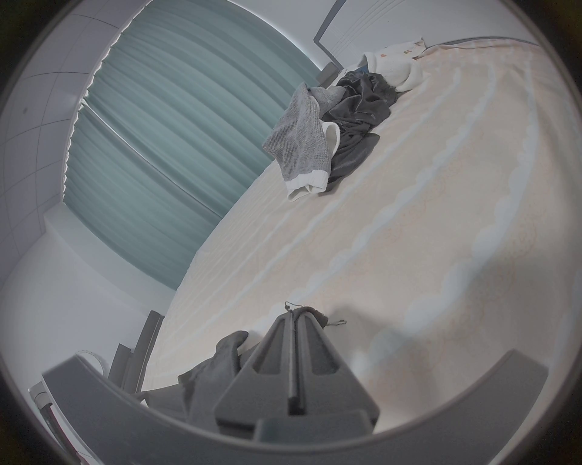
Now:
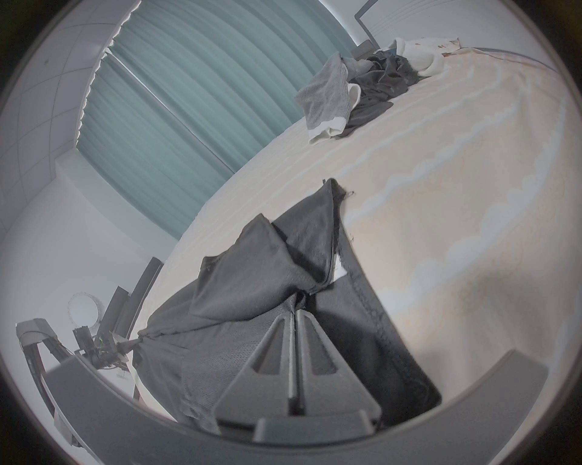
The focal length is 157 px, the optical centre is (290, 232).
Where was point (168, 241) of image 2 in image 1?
[164, 292]
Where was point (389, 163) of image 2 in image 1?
[402, 262]
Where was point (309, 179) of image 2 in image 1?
[294, 269]
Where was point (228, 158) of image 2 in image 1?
[212, 202]
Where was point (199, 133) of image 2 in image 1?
[179, 181]
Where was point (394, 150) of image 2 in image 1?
[406, 234]
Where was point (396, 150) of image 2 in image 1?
[410, 236]
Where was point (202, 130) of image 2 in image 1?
[183, 177]
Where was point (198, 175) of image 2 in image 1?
[184, 223]
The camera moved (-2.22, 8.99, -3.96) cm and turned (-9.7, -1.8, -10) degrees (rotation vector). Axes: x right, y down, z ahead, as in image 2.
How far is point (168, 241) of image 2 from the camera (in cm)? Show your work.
Same point in image 1: (164, 292)
Lens distortion: too large to triangulate
Depth ≈ 224.1 cm
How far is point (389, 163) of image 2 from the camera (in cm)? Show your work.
Same point in image 1: (402, 262)
Lens distortion: too large to triangulate
Depth ≈ 13.7 cm
